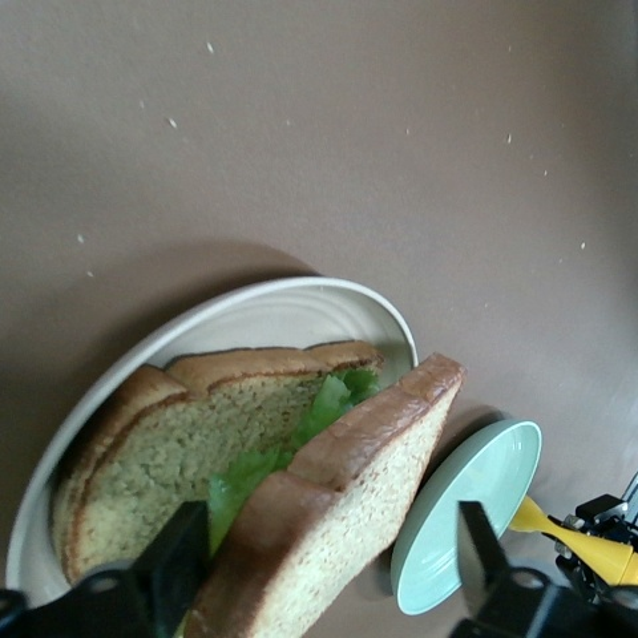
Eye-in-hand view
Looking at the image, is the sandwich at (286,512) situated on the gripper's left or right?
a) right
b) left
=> b
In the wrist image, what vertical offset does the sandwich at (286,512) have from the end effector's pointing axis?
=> 0.012m up.
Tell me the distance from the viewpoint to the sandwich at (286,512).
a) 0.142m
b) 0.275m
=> a
